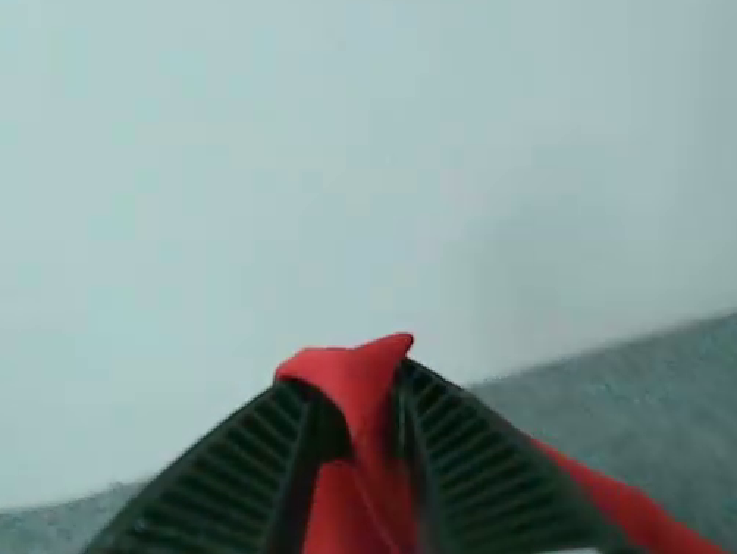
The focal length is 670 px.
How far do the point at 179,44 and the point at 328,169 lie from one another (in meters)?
0.118

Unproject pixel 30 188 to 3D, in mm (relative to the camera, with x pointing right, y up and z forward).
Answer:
(-223, 58, 446)

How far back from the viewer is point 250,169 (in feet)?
1.448

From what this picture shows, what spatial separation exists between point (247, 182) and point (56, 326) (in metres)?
0.184

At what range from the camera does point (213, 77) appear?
411 millimetres

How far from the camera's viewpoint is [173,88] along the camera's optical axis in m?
0.415

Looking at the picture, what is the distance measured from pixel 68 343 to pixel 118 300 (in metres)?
0.055

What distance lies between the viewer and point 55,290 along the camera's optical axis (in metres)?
0.482

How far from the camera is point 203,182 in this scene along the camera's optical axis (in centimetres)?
44.5

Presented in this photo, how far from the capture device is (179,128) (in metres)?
0.427

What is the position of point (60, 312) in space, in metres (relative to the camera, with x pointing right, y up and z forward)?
(-0.222, -0.025, 0.490)

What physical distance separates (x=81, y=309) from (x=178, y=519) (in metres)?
0.438

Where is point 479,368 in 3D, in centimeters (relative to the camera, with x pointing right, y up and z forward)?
(8.8, -7.2, 52.9)

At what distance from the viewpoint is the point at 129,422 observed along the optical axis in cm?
54.0

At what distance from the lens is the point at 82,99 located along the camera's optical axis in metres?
0.419

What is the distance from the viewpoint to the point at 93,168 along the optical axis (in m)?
0.440

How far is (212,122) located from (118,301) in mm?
155
